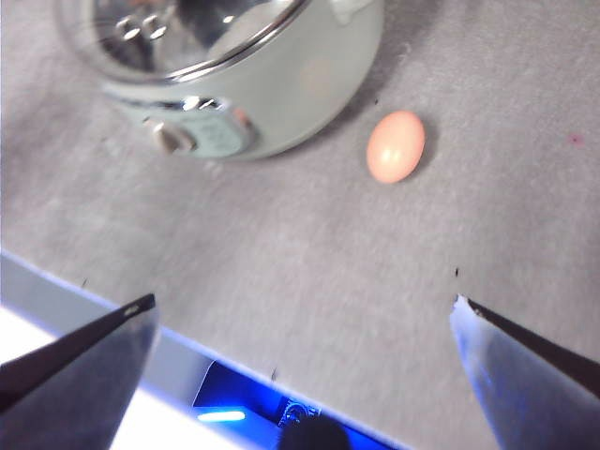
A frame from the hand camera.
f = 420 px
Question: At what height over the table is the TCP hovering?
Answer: around 20.4 cm

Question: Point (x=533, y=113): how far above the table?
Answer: around 0.0 cm

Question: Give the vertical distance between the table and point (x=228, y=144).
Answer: around 7.0 cm

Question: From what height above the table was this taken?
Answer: around 33.3 cm

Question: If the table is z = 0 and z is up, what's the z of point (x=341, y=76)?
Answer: around 6.1 cm

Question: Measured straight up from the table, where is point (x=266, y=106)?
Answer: around 8.7 cm

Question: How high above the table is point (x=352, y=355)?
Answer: around 0.0 cm

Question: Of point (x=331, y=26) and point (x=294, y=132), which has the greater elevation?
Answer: point (x=331, y=26)

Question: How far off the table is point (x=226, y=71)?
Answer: around 13.0 cm

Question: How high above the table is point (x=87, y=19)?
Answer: around 12.0 cm

